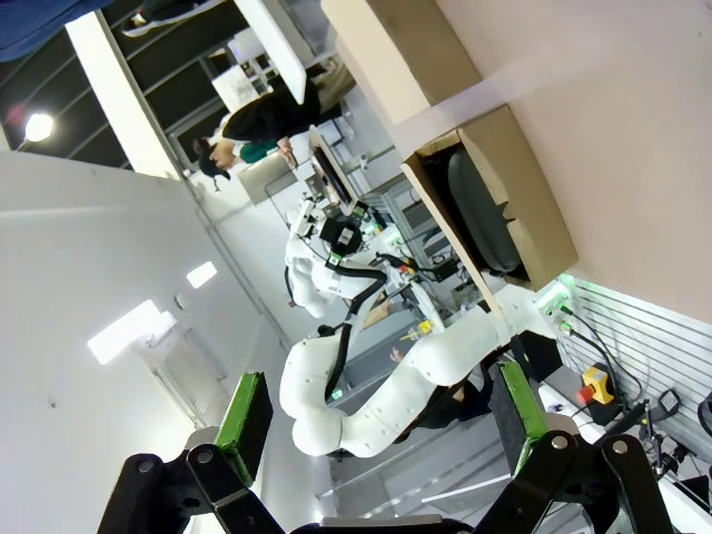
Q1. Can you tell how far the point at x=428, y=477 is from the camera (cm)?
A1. 365 cm

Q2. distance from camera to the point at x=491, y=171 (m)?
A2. 0.50 m

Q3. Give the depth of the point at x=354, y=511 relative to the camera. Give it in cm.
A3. 366 cm

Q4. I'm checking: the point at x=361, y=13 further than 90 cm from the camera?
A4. no

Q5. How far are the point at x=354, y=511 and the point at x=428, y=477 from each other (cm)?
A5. 84 cm

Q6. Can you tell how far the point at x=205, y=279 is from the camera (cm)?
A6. 450 cm

